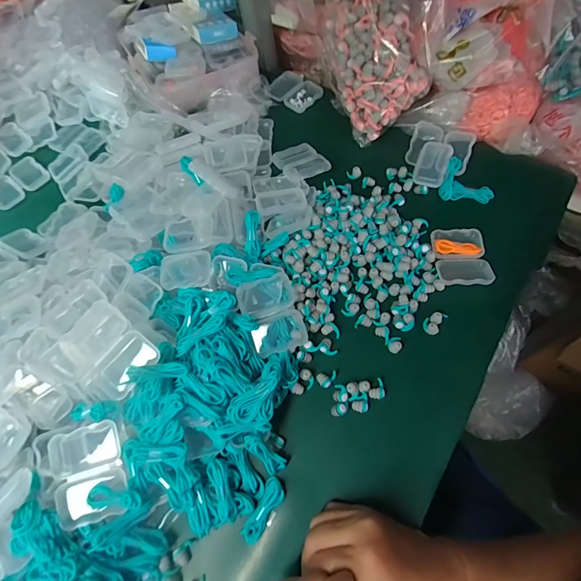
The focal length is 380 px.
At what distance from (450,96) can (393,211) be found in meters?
0.192

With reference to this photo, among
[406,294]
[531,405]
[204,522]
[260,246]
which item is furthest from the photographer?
[531,405]

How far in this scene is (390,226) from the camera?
1.381 feet

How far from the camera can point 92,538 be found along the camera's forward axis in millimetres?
315

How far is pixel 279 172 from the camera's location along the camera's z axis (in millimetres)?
490

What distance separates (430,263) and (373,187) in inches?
4.85

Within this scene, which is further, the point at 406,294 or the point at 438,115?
the point at 438,115

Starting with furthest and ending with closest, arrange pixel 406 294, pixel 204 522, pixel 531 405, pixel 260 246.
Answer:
pixel 531 405 > pixel 260 246 > pixel 406 294 > pixel 204 522

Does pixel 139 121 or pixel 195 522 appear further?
pixel 139 121

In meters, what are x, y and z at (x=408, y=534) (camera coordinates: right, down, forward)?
(0.094, 0.193, 0.300)

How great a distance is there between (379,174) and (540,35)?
259 mm

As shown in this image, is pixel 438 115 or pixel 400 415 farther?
pixel 438 115

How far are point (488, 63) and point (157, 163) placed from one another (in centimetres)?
42.1

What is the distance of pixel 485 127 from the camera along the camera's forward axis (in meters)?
0.491

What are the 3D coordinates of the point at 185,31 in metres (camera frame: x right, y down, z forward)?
(-0.153, -0.380, 0.562)

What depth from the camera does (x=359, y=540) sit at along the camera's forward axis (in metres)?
0.272

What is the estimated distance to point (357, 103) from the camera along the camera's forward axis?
0.491 m

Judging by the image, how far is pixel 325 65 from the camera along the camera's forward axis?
0.529 m

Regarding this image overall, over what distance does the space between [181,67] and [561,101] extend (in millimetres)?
524

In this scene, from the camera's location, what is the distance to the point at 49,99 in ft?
1.903

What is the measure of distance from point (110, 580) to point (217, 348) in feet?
0.619

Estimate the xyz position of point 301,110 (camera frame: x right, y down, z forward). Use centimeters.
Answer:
(1.7, -26.2, 54.9)

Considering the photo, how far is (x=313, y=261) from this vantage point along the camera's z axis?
41.8cm
